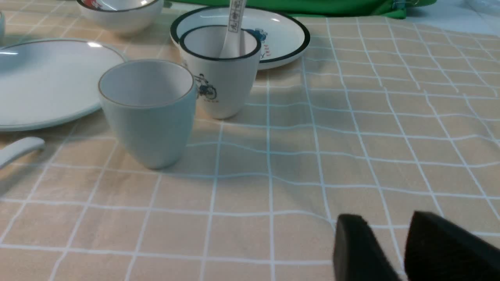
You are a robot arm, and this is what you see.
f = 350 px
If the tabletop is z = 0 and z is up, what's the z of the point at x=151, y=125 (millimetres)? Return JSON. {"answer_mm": 58}
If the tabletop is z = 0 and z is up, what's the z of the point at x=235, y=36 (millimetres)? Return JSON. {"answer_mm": 71}
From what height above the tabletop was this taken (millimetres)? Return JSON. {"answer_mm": 227}
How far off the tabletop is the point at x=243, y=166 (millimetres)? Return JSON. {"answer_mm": 0}
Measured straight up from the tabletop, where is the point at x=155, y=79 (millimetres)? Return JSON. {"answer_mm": 62}
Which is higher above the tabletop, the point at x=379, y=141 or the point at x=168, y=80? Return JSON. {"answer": "point at x=168, y=80"}
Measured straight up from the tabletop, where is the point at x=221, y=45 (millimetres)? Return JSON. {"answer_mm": 60}
